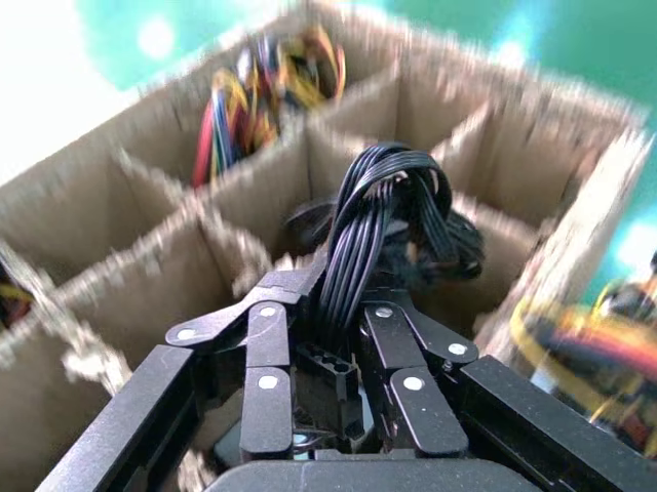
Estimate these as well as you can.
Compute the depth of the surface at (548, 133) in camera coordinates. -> Approx. 26.8 centimeters.
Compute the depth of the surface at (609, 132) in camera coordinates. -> Approx. 24.6 centimeters.
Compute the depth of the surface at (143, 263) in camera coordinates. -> Approx. 23.5 centimeters.
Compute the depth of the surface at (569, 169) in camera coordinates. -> Approx. 26.9 centimeters.
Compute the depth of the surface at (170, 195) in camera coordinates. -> Approx. 26.5 centimeters.
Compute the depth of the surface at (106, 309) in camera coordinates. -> Approx. 23.0 centimeters.
